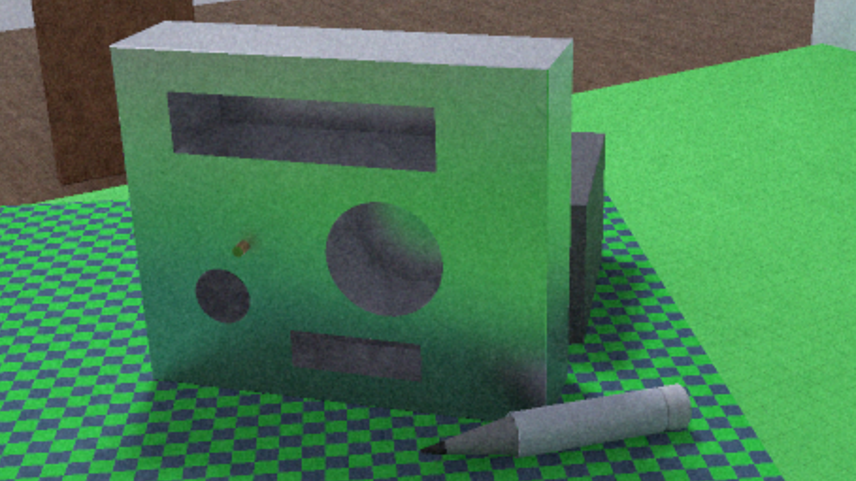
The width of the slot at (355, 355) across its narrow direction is 1.6 cm.
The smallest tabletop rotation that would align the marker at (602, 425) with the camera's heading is 75 degrees.
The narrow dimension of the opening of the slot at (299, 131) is 2.4 cm.
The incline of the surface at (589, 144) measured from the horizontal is 0 degrees.
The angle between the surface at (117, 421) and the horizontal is 0 degrees.
